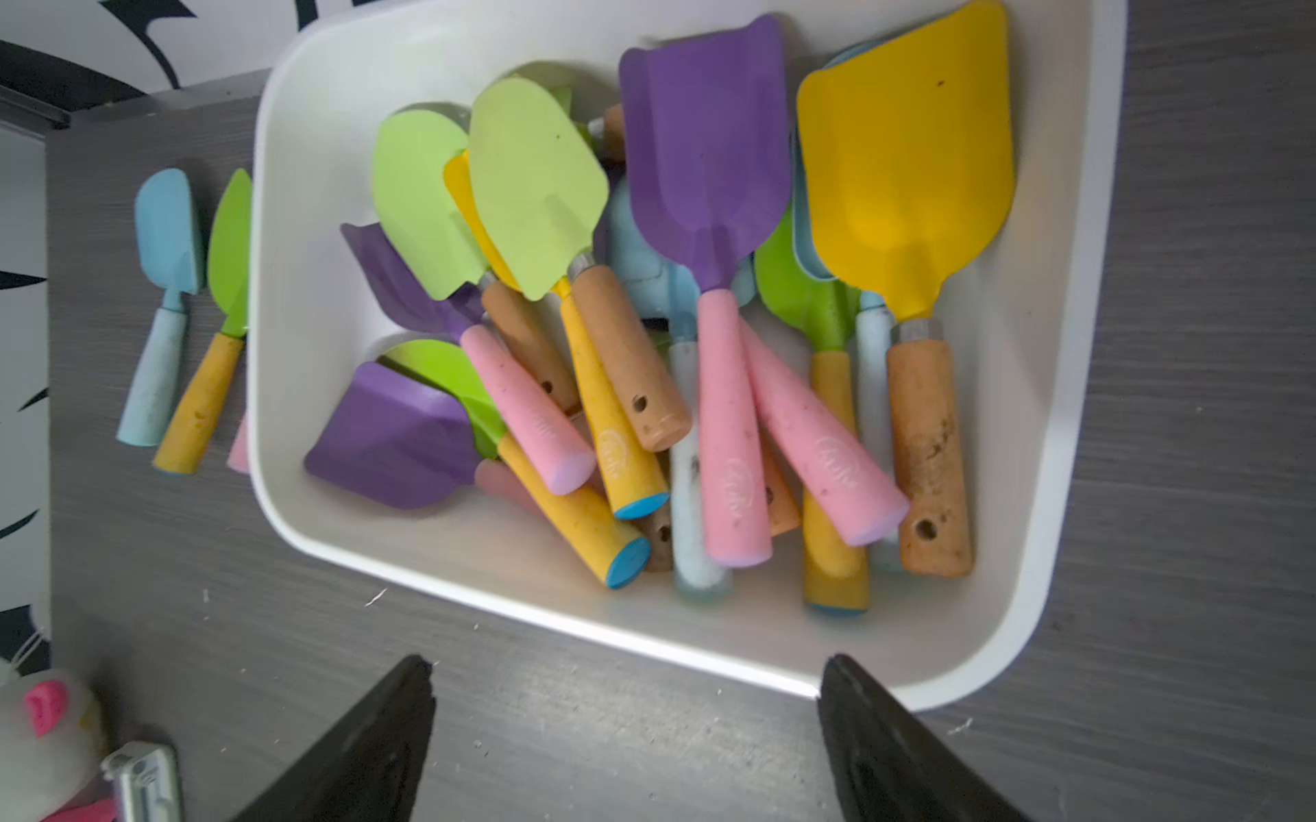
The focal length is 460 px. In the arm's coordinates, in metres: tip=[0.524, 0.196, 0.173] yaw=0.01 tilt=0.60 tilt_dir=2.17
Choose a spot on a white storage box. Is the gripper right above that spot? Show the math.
White storage box: at (939, 635)
Where the gripper would land: (714, 565)
Error right in the picture: about 0.075 m
Error up in the picture: about -0.017 m
Picture right, in the arm's axes = (cos(yaw), sin(yaw)) = (cos(0.01), sin(0.01)) = (1.000, 0.010)
Picture up, in the arm's axes = (-sin(yaw), cos(yaw)) = (-0.010, 1.000)
Move = error right * picture right + error up * picture up = 0.075 * (1.000, 0.010) + (-0.017) * (-0.010, 1.000) = (0.075, -0.016) m
Goal = tip + move = (0.524, 0.196) + (0.075, -0.016) = (0.599, 0.180) m
Distance to move = sqrt(0.075^2 + (-0.016)^2) = 0.077 m
Lined up (within 0.02 m)? 0.077 >= 0.02, so no
